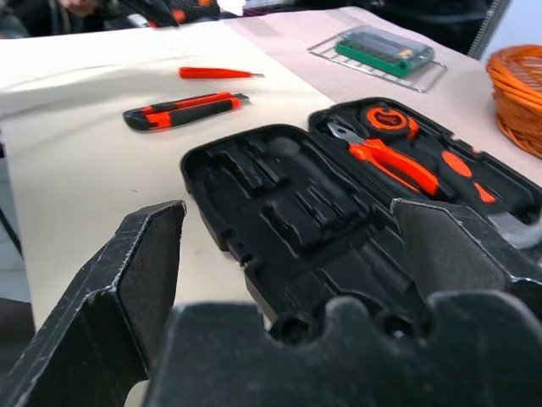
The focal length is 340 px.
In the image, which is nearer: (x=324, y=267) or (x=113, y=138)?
(x=324, y=267)

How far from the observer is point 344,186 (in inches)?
11.09

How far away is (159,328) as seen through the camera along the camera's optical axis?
0.229 feet

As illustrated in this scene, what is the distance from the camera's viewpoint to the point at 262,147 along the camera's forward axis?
315 mm

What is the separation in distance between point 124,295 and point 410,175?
0.953 ft

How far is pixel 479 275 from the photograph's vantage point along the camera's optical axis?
0.205 feet

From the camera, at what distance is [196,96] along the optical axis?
41.9 centimetres

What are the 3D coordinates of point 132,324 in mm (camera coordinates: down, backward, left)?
(22, -60, 24)

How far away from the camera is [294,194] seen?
0.278 m

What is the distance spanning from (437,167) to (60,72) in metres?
0.466

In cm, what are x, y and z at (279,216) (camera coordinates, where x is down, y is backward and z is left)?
(1.1, -25.5, -0.8)

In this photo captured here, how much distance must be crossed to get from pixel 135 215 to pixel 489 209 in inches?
11.41

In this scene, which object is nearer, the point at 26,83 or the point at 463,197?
the point at 463,197

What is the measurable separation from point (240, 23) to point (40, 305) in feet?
1.992

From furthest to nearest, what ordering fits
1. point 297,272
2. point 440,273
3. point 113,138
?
point 113,138, point 297,272, point 440,273

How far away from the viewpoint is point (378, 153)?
1.053ft

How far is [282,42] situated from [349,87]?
187 millimetres

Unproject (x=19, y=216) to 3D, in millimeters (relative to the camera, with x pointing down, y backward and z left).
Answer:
(12, -262, 197)

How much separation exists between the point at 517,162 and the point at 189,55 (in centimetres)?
45.9

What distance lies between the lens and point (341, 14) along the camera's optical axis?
0.751 metres

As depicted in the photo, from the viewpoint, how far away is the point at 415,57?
511 millimetres

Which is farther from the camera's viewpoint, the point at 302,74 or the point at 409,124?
the point at 302,74

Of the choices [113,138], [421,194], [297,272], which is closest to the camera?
[297,272]
